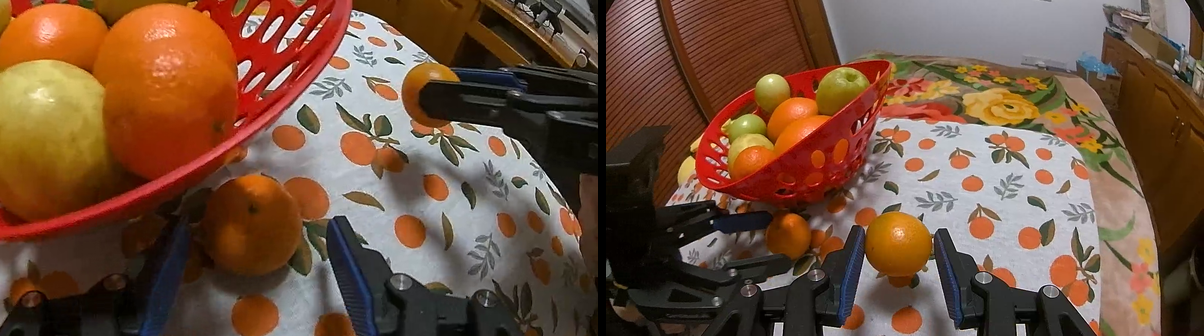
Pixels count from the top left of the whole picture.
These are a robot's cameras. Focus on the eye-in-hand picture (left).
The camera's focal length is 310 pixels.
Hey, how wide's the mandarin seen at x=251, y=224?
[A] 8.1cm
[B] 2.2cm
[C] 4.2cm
C
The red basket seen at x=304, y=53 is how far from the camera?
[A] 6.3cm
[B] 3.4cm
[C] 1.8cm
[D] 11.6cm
D
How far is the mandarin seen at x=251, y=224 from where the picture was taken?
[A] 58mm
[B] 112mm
B
